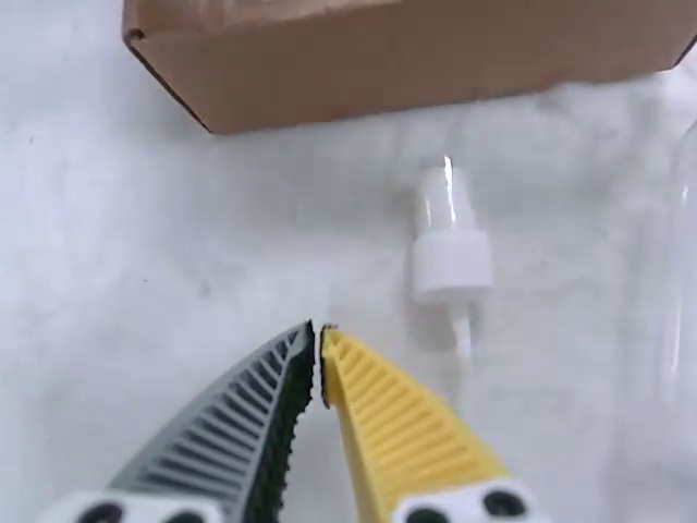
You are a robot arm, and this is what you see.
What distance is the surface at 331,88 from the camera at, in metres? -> 0.161 m.
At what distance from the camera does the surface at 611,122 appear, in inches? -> 6.5 in.
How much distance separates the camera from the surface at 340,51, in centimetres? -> 14.4 cm.
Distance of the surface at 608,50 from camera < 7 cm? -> Nope.
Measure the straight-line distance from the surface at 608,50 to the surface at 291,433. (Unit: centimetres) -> 14.2 cm.
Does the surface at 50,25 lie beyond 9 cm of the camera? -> Yep.
